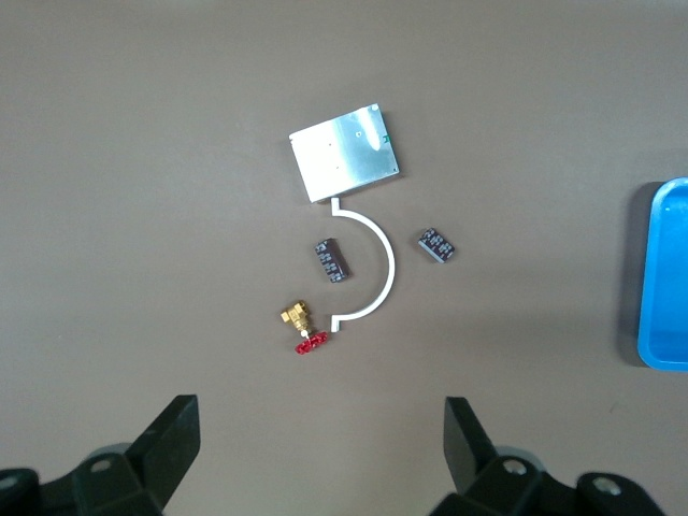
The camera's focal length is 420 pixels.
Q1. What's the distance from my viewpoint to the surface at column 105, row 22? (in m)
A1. Maybe 0.625 m.

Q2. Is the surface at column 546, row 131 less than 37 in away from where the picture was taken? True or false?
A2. True.

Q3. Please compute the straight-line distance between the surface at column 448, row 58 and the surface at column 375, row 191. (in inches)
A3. My estimate is 8.3 in.

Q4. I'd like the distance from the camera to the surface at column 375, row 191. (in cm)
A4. 61.4 cm or so.

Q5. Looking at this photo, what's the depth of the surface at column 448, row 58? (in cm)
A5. I'd estimate 58.2 cm.

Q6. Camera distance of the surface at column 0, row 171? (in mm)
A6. That's 668 mm.

